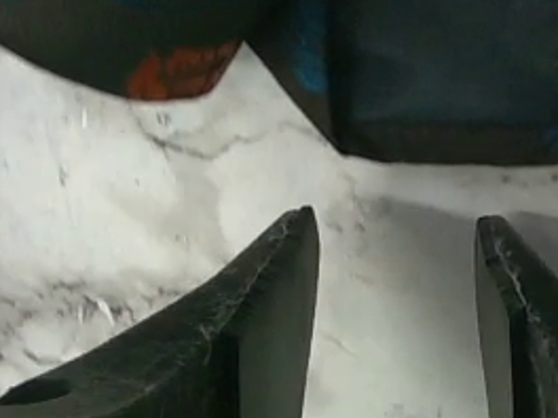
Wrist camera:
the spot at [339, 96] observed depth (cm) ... 15
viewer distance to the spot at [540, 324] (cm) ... 9
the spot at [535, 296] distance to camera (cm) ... 10
